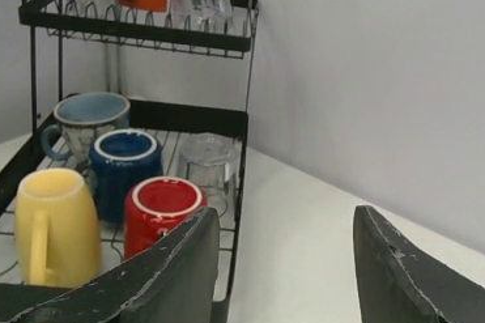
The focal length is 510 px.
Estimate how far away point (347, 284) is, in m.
0.604
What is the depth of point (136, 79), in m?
0.973
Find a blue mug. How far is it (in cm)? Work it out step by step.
Pixel: (124, 157)
Edge pixels: (95, 180), (162, 170)
Apparent span = √((162 − 95)² + (180 − 170)²) = 68 px
Real span ≈ 7.6 cm
Depth = focal length × real span ÷ apparent span = 510 × 7.6 ÷ 68 = 57.0 cm
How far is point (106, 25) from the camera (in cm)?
57.0
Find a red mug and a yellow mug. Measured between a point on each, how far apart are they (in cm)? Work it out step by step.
Red mug: pixel (160, 203), depth ≈ 51.8 cm
Yellow mug: pixel (58, 229), depth ≈ 47.7 cm
Difference across the image ≈ 8.7 cm
Depth difference = 51.8 − 47.7 = 4.1 cm
Distance = √(difference across the image² + depth difference²) = √(8.7² + 4.1²) = 9.6 cm
